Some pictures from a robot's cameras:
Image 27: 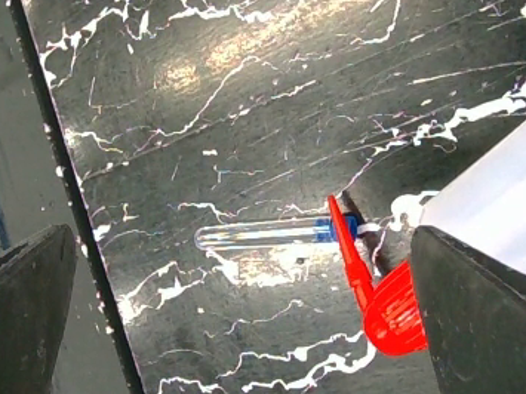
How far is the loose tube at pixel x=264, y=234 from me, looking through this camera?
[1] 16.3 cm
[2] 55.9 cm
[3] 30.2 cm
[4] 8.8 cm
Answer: [3] 30.2 cm
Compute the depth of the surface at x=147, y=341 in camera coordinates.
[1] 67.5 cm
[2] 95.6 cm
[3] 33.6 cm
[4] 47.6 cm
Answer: [3] 33.6 cm
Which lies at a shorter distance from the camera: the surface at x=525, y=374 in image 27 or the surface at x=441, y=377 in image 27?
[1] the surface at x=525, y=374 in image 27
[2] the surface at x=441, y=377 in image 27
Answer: [1] the surface at x=525, y=374 in image 27
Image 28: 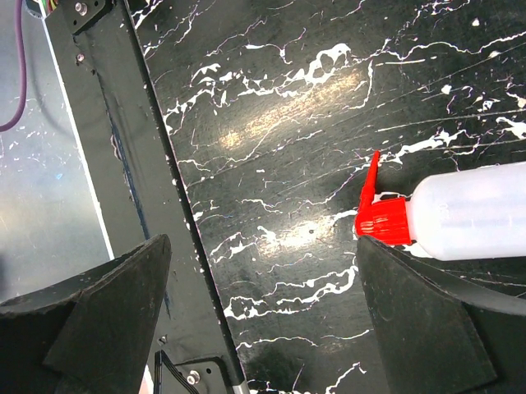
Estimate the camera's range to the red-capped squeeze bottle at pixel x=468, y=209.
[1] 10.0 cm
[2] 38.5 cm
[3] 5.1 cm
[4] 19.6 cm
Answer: [4] 19.6 cm
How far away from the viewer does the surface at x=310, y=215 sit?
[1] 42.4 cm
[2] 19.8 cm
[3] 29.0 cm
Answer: [3] 29.0 cm
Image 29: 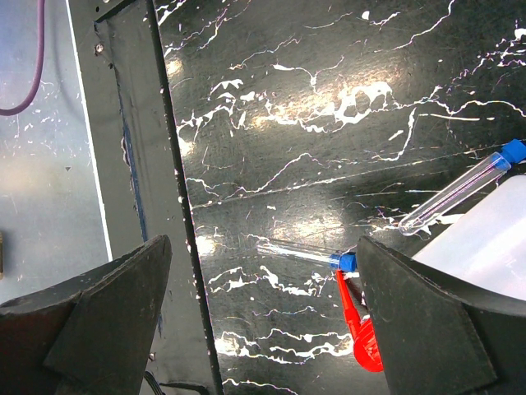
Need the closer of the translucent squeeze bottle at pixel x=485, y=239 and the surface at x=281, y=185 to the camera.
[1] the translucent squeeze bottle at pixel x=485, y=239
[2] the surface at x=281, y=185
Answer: [1] the translucent squeeze bottle at pixel x=485, y=239
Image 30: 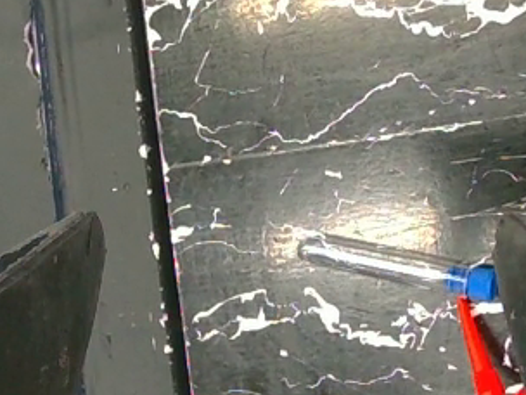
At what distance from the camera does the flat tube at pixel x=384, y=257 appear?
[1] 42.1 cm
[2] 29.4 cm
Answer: [2] 29.4 cm
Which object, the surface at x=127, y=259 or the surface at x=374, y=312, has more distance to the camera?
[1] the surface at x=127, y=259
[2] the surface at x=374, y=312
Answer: [1] the surface at x=127, y=259
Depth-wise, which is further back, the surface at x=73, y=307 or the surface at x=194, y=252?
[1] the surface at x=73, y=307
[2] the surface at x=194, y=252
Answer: [2] the surface at x=194, y=252
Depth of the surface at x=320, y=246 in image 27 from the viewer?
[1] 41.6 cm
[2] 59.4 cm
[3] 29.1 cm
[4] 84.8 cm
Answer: [3] 29.1 cm
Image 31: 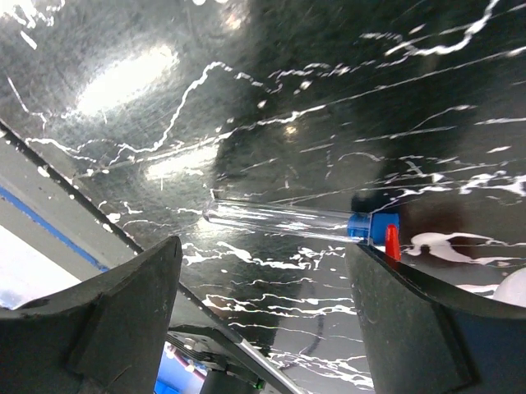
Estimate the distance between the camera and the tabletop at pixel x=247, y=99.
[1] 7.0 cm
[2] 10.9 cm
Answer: [2] 10.9 cm
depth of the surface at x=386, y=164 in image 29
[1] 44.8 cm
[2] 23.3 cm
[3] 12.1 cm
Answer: [2] 23.3 cm
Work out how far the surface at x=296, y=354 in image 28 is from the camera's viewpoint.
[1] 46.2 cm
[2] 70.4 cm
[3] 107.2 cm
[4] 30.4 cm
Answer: [4] 30.4 cm
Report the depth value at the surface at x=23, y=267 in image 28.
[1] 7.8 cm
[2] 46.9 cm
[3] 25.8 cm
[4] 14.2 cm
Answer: [2] 46.9 cm
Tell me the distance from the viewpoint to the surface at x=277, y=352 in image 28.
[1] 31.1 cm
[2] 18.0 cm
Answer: [1] 31.1 cm
